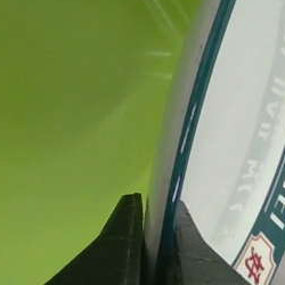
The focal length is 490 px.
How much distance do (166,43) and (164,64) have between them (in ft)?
0.047

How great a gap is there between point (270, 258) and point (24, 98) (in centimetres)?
15.2

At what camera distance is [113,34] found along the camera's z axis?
310 mm

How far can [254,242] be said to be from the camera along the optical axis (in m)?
0.233

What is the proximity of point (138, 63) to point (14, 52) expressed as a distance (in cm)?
9.7

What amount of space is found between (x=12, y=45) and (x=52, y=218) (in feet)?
0.328

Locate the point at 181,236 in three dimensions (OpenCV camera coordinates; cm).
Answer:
(0.9, 2.0, 10.7)

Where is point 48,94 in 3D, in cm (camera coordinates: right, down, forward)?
(-5.3, -2.7, 27.7)

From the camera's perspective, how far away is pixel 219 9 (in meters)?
0.120

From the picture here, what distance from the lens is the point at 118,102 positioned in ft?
1.050

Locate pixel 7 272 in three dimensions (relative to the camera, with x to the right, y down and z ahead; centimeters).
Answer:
(-7.3, 7.0, 26.6)

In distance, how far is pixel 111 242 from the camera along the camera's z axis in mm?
107

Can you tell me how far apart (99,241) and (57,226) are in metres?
0.191

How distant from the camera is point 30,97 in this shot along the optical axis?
268mm

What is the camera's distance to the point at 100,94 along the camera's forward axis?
0.307m

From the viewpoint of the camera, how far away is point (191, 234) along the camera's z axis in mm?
107

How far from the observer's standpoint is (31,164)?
0.894 feet

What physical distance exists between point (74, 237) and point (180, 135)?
0.656ft
